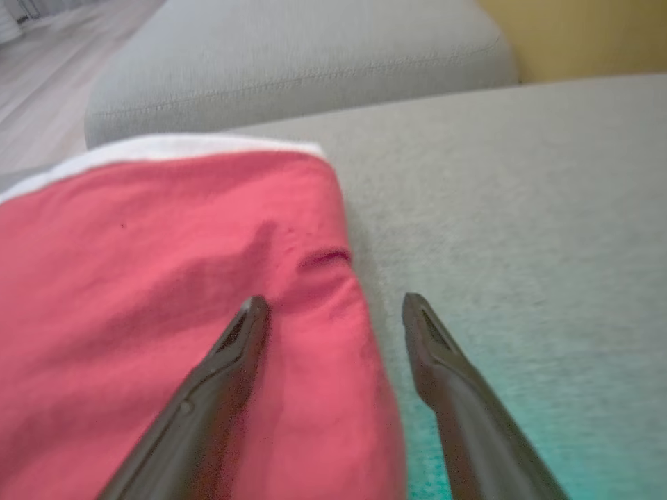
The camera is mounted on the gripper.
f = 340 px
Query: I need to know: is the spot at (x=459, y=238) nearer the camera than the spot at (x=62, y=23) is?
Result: yes
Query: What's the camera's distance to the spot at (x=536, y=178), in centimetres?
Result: 16
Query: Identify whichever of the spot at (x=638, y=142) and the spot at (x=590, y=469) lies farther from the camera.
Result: spot at (x=638, y=142)
